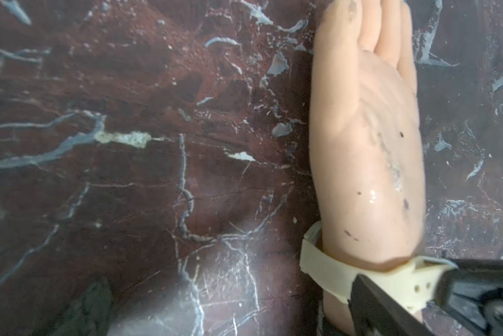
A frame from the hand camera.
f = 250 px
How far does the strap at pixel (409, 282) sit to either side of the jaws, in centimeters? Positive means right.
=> 7.1
